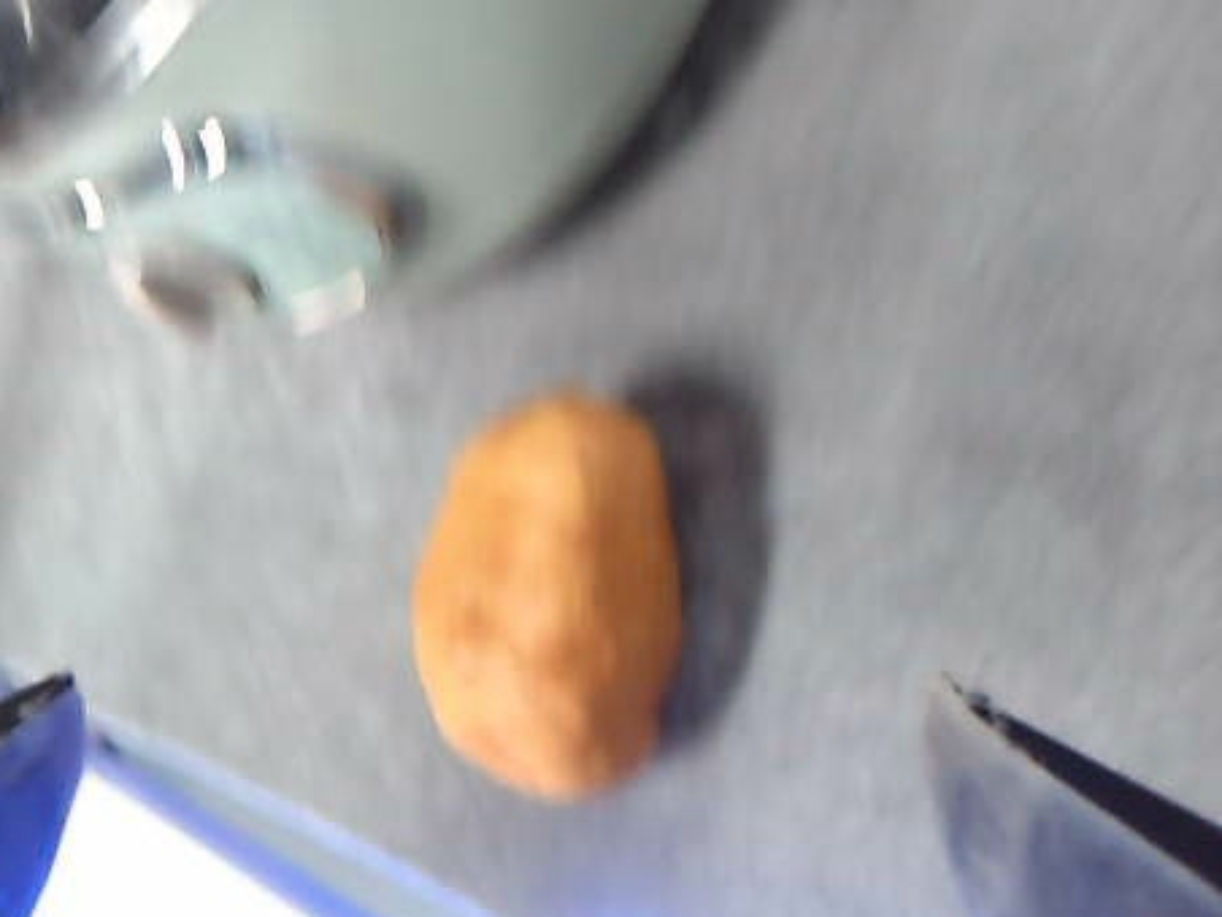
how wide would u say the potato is 2.5 in.
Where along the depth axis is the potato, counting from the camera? 10.5 in.
